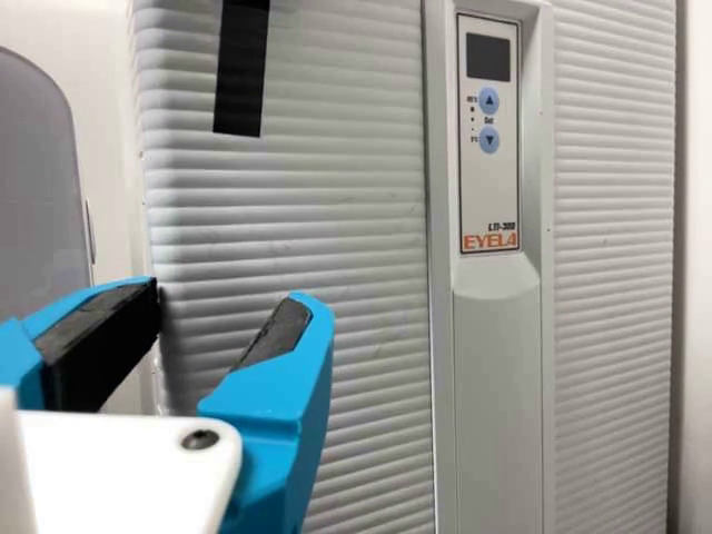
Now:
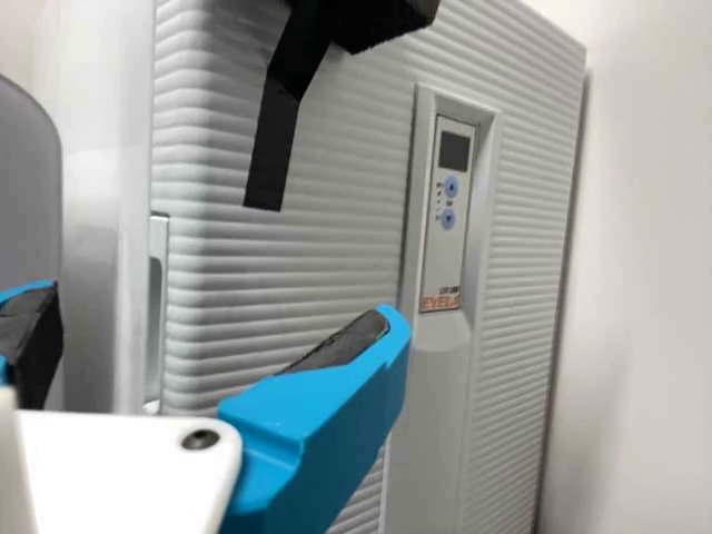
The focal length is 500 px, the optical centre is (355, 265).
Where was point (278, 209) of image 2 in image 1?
[258, 135]
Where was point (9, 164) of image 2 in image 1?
[16, 128]
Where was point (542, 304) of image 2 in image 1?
[646, 243]
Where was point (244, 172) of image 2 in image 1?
[210, 94]
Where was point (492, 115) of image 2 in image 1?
[536, 7]
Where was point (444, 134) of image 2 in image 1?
[470, 36]
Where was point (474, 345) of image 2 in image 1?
[545, 293]
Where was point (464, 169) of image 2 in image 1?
[506, 78]
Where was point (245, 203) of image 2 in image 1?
[215, 128]
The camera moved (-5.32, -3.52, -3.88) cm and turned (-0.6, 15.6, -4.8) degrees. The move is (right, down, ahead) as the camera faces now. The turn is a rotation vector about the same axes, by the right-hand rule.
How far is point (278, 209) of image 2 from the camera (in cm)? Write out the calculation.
Same point in image 1: (258, 135)
Lens distortion: small
Without the rotation = (258, 135) rotated by (0.6, -15.6, 4.8) degrees = (118, 102)
Shift in x = 118 - 278 = -160 px
Pixels from centre = 118 - 355 = -237 px
Depth = (focal length * move right - pixels from centre * move ahead) / shift = (500 * (-5.32) - (-237) * (-3.88)) / (-160) = (-2660 - 919.56) / (-160) = -3579.56 / (-160) = 22.4 cm
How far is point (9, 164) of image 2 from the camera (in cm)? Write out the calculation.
Same point in image 1: (16, 128)
Lens distortion: small
Without the rotation = (16, 128) rotated by (0.6, -15.6, 4.8) degrees = (-219, 41)
Shift in x = -219 - 9 = -228 px
Pixels from centre = -219 - 355 = -574 px
Depth = (focal length * move right - pixels from centre * move ahead) / shift = (500 * (-5.32) - (-574) * (-3.88)) / (-228) = (-2660 - 2227.12) / (-228) = -4887.12 / (-228) = 21.4 cm
